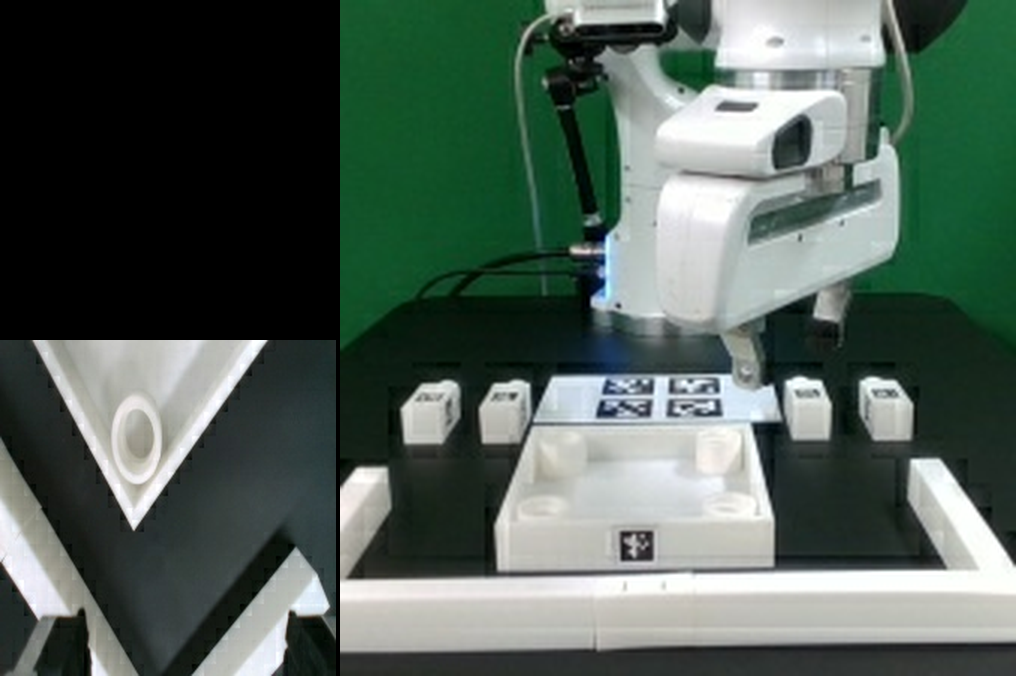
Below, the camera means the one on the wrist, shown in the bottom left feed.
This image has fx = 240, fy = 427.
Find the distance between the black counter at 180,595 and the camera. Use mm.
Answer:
roughly 209 mm
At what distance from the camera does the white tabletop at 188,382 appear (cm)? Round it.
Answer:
roughly 18 cm
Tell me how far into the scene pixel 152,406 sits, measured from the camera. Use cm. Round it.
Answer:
roughly 16 cm
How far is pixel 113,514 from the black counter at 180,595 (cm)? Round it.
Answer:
roughly 7 cm
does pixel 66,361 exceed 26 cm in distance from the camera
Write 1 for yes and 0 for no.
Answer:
0
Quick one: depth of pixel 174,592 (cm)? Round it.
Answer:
roughly 21 cm
